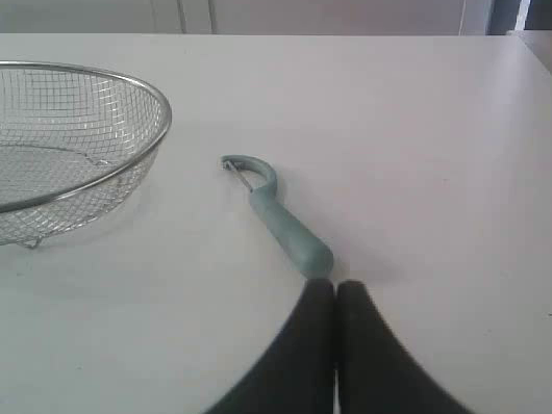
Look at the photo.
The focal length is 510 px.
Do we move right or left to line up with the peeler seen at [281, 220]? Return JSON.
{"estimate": "left"}
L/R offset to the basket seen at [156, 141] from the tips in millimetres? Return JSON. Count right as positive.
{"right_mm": -116}
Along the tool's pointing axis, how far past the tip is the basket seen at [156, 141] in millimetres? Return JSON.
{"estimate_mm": 236}
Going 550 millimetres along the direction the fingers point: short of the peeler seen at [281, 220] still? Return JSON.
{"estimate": false}
